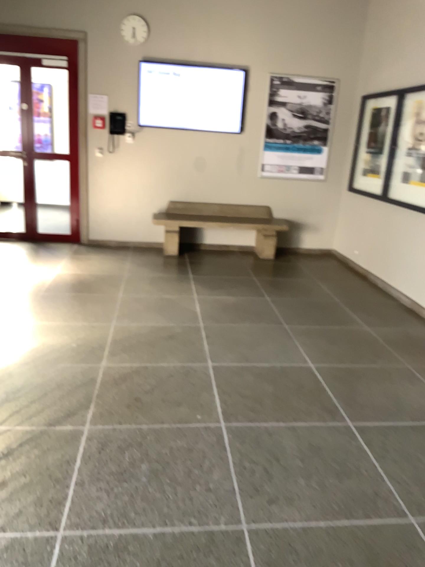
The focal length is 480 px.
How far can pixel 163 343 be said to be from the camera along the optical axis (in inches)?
134

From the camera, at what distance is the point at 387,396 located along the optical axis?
113 inches

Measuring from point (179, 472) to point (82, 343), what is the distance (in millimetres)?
1475

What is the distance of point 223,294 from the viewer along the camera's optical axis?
4.52m

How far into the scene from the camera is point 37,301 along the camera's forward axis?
400 cm

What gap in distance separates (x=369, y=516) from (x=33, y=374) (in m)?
1.99

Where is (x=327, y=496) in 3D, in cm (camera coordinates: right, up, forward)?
(49, -91, 203)

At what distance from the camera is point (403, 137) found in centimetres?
475

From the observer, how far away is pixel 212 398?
2723mm

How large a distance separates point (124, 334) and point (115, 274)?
1523mm

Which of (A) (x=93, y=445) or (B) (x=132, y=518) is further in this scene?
(A) (x=93, y=445)

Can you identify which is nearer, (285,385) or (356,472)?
(356,472)

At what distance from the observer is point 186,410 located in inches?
102

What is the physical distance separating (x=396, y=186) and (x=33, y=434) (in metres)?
4.07

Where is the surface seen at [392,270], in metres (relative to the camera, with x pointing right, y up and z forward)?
(1.82, 0.12, 4.86)

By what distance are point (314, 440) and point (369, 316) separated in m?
2.10

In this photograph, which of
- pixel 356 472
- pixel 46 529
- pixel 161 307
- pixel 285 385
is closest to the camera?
pixel 46 529

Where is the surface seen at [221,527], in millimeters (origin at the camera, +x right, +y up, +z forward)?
(30, -940, 1827)

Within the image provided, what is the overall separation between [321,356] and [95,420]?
1653 mm

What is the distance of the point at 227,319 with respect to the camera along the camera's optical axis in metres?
3.93

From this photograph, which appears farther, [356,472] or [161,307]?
[161,307]

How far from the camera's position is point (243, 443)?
7.68ft

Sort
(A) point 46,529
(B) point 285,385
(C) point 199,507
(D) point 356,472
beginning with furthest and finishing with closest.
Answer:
1. (B) point 285,385
2. (D) point 356,472
3. (C) point 199,507
4. (A) point 46,529
